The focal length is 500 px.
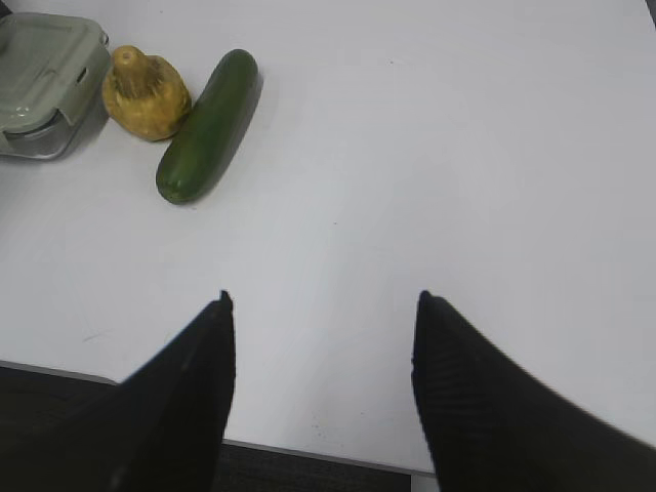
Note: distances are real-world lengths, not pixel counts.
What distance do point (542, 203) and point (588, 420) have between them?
37.6 cm

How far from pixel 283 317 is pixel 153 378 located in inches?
10.92

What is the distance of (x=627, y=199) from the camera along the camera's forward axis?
42.2cm

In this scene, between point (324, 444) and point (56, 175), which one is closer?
point (324, 444)

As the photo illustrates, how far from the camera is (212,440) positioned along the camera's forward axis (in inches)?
3.95

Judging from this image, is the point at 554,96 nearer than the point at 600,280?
No

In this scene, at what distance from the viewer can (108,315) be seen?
356 millimetres

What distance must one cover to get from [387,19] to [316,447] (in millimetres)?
442

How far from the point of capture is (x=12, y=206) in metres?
0.41

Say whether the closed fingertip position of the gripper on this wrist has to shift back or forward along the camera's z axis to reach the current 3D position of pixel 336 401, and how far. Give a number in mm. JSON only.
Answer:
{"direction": "forward", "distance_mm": 206}

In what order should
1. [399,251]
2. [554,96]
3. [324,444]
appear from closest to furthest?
1. [324,444]
2. [399,251]
3. [554,96]

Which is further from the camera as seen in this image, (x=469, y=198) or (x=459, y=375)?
(x=469, y=198)

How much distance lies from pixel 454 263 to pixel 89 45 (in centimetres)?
35.2

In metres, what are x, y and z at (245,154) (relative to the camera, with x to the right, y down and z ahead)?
(-0.075, -0.064, 0.443)

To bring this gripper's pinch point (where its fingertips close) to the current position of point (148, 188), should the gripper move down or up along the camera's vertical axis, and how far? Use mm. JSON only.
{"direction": "up", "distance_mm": 58}

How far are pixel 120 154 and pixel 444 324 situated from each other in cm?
40.3

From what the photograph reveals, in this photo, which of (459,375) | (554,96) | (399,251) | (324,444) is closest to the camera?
(459,375)

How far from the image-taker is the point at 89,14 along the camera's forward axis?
1.792 ft

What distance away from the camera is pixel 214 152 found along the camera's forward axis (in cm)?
40.5

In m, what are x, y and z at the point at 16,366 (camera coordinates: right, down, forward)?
(-0.208, 0.092, 0.336)

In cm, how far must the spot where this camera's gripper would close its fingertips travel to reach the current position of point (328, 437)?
22.1

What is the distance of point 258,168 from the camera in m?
0.43

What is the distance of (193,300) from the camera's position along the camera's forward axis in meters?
0.36

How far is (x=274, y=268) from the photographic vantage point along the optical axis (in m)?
0.38

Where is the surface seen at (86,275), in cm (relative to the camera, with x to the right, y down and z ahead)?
(-18.0, 3.5, 37.3)

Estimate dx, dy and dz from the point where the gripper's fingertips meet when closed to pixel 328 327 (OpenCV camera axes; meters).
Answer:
(0.000, 0.045, 0.234)

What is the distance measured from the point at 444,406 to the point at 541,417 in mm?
28
